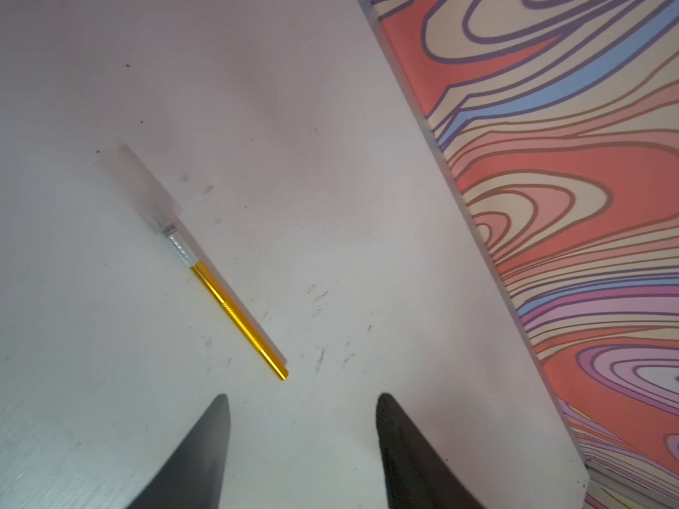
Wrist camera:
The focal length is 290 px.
Along the hand's own axes, what displacement gets it to the translucent whitish cap? Roughly is fine. Left: 8 cm, up: 5 cm, forward: 8 cm
